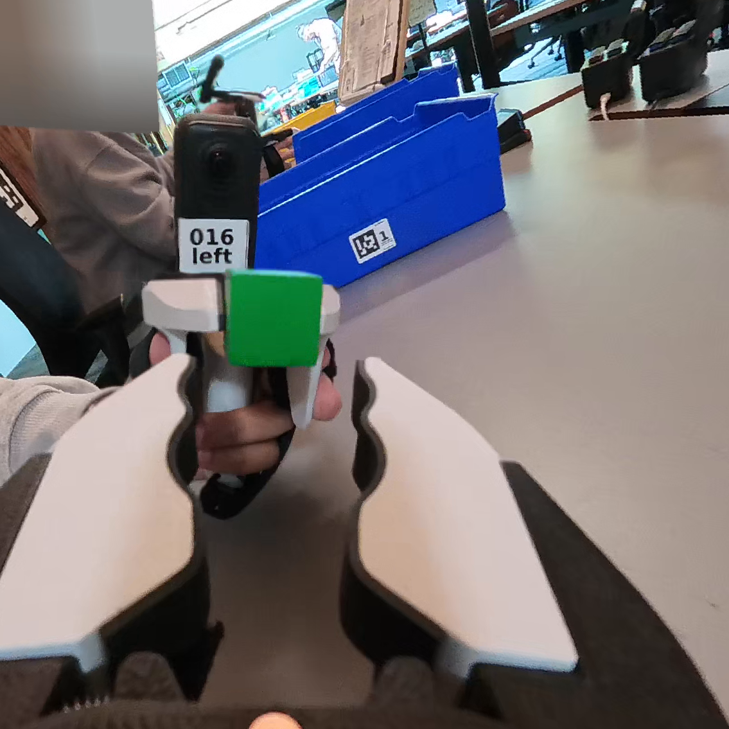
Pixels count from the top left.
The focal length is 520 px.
[request] In this picture, how far from the camera is the blue bin at (382, 187)?
[reply] 498 millimeters
[request] What's the z-distance of the table at (664, 307) from the camera?
[reply] 320 millimeters
[request] Looking at this photo, what's the depth of the grey hoodie at (104, 202)?
[reply] 982 millimeters
[request] In three-dimensional space, how far apart are the blue bin at (382, 187) and the table at (664, 307)?
[reply] 268 millimeters
